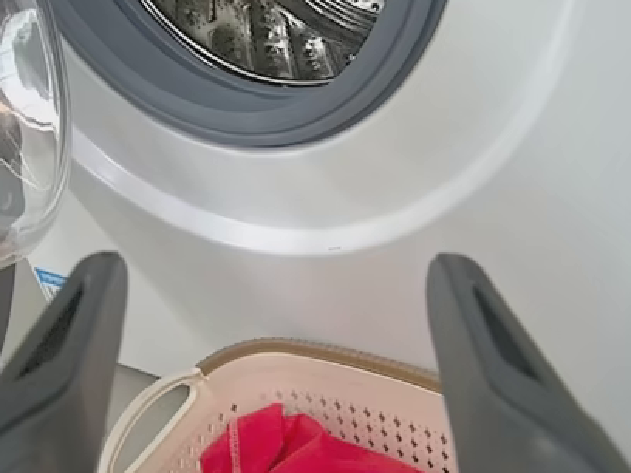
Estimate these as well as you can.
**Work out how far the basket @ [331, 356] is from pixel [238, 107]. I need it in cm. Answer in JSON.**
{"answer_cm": 20.1}

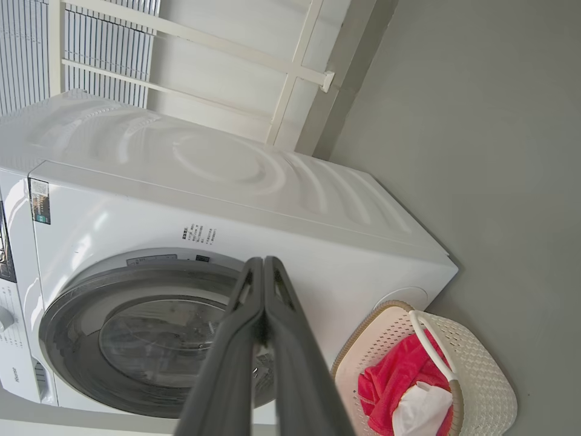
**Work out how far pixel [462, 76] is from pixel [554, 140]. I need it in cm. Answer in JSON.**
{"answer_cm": 27.8}

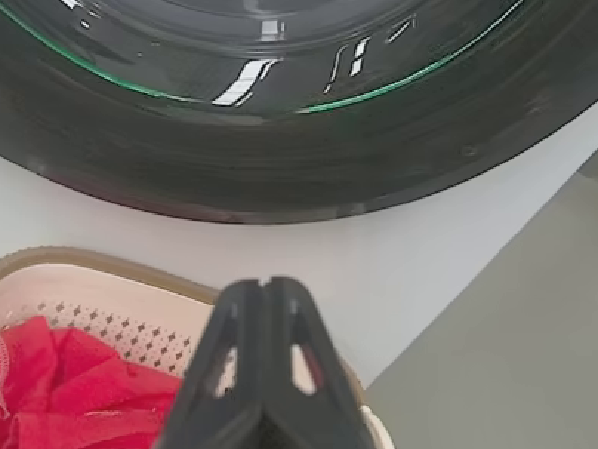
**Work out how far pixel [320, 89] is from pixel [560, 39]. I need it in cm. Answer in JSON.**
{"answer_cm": 13.5}

